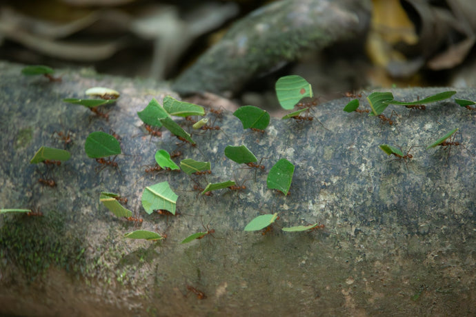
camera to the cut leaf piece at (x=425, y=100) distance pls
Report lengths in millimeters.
About 200 mm from the camera.
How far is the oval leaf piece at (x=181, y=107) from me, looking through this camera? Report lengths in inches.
That's 8.5 in.
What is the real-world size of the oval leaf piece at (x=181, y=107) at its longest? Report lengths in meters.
It comes to about 0.016 m.
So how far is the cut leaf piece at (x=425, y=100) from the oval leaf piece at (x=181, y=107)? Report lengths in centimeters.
It's about 8.9 cm.
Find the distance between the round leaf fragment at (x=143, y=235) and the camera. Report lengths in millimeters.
About 204 mm from the camera.
